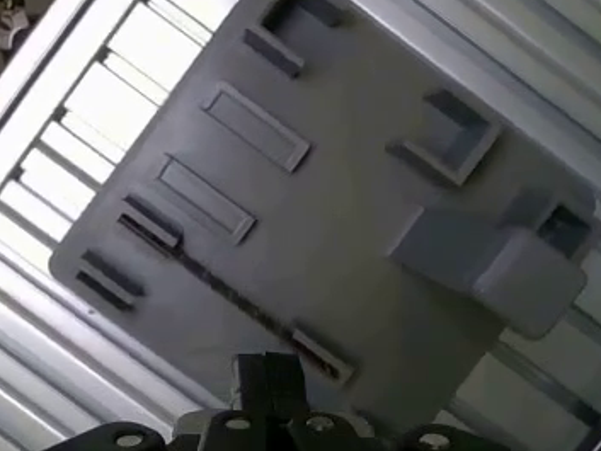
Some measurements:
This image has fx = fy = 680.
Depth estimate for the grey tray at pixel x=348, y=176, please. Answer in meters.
0.358 meters.
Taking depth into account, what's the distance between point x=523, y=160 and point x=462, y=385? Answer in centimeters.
12.5 centimeters.
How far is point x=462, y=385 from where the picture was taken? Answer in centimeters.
38.3 centimeters.
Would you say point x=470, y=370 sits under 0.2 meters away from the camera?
No.
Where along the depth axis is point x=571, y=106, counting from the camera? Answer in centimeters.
37.5 centimeters.
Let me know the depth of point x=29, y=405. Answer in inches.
14.0 inches.
